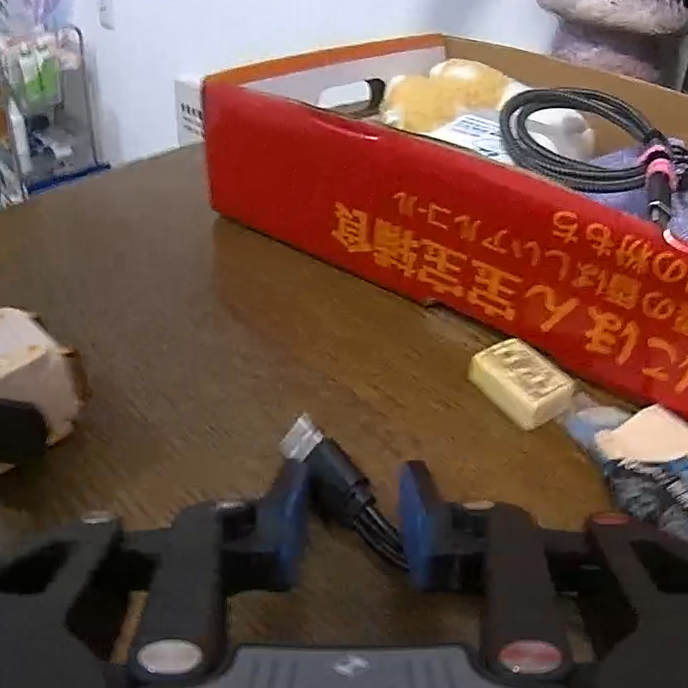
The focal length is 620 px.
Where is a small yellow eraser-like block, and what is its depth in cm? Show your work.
Location: (521, 382)
Edge pixels: (480, 350), (561, 415)
Apparent size = √((561 − 480)² + (415 − 350)²) = 104 px
True size ≈ 3.6 cm
Depth = focal length × true size ÷ apparent size = 620 × 3.6 ÷ 104 = 21.5 cm
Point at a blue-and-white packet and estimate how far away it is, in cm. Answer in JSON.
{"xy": [682, 481], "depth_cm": 15.8}
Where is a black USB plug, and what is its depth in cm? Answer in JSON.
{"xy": [332, 468], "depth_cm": 16.0}
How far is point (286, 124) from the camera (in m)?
0.241
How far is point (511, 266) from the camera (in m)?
0.206
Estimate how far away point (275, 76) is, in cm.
30.0
